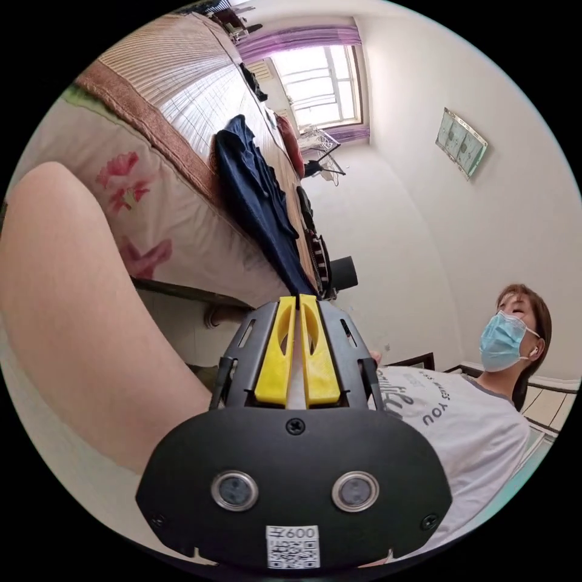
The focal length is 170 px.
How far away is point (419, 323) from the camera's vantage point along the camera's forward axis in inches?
135.15

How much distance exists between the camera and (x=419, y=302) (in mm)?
3458

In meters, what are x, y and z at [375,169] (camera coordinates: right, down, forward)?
(2.472, -3.871, 3.982)

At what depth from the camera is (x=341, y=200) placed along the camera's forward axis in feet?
14.115

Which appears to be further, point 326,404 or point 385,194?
point 385,194

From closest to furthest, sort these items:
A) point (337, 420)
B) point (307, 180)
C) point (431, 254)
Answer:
point (337, 420) → point (431, 254) → point (307, 180)

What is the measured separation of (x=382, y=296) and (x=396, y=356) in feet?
5.090

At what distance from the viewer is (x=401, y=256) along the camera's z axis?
366.4 cm

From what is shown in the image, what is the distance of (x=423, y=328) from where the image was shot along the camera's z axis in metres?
3.392

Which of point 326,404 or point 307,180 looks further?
point 307,180

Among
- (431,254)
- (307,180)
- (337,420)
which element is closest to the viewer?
(337,420)

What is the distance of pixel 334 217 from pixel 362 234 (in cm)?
93.2

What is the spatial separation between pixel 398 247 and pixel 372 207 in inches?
51.50

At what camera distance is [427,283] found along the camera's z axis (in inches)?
133.41

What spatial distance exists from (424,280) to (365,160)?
4098 millimetres

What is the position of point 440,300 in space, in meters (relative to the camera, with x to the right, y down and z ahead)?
(3.547, 0.076, 3.236)

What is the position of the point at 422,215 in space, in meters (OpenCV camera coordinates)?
(3.342, -2.127, 3.409)

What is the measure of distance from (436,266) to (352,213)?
2.583 metres

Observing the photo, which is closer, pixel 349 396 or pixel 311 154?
pixel 349 396

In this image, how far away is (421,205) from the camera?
334.6cm

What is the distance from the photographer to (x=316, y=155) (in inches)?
160.81

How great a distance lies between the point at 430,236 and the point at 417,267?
93.6 cm

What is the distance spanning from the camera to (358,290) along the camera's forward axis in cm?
403.6
